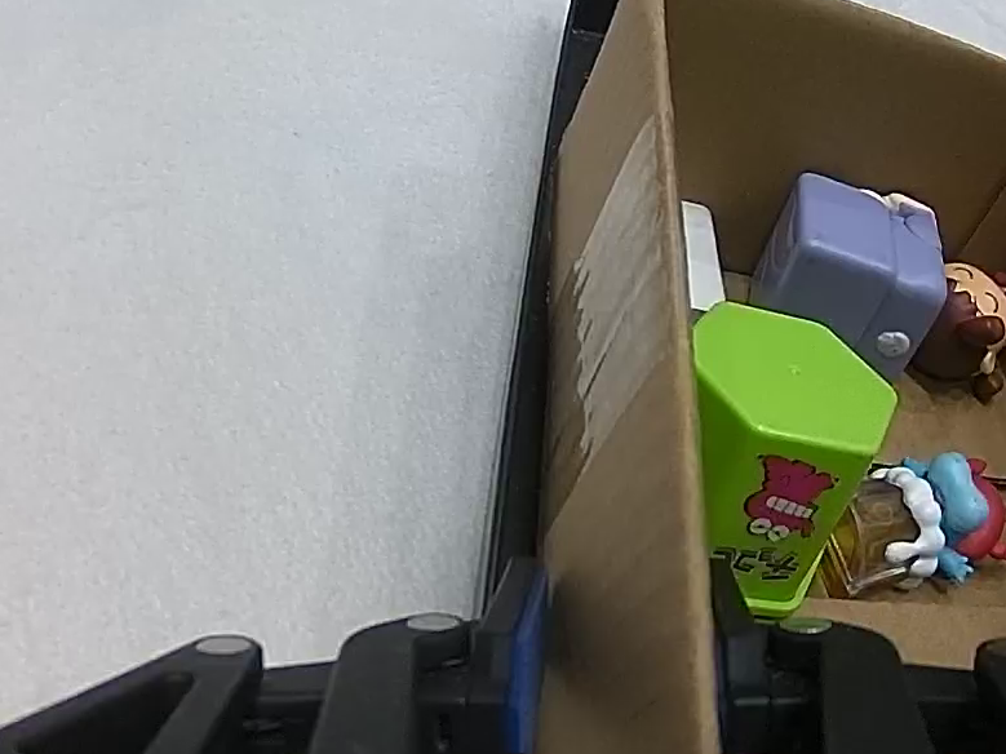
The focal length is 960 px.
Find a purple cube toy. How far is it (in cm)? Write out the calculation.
Position in the image: (850, 269)
Edges: (778, 220), (941, 312)
Span in the image = √((941 - 778)² + (312 - 220)²) = 187 px
Physical span ≈ 5.0 cm
Distance = focal length × physical span / span in the image = 960 × 5.0 / 187 = 25.7 cm
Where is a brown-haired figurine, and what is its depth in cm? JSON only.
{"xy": [973, 327], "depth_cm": 26.5}
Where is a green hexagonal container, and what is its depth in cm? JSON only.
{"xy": [785, 443], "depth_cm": 18.1}
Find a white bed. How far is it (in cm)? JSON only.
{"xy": [56, 204], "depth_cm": 24.4}
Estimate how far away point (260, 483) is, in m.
0.21
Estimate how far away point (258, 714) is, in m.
0.09
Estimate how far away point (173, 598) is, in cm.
19.0
